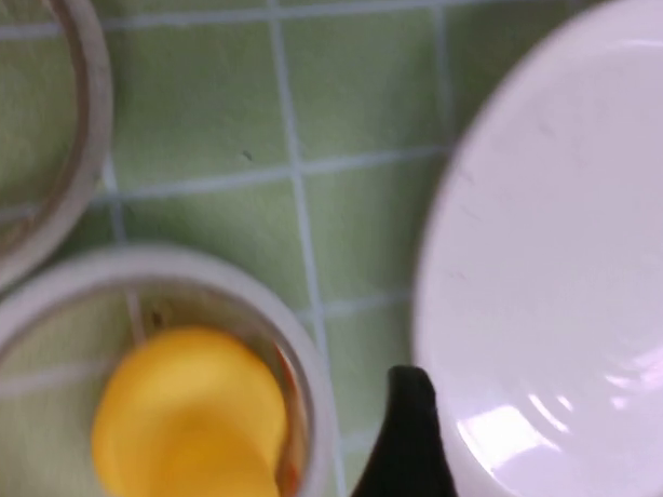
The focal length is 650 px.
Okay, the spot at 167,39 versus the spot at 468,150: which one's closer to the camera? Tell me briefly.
The spot at 167,39, by the look of it.
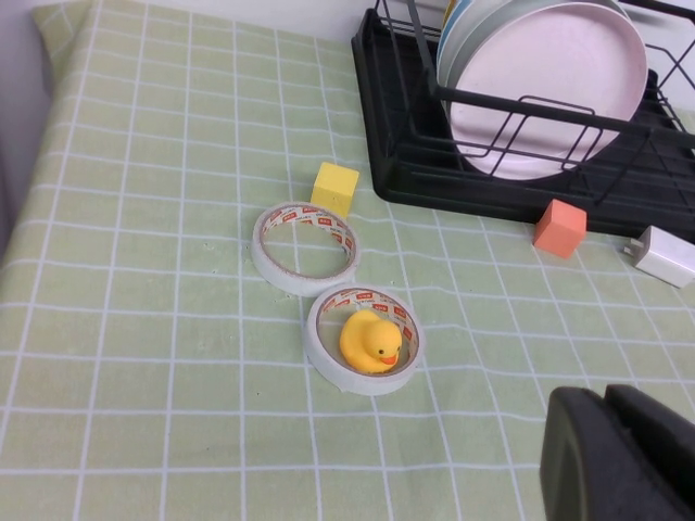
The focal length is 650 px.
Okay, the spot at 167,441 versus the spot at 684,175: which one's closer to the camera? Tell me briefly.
The spot at 167,441, by the look of it.
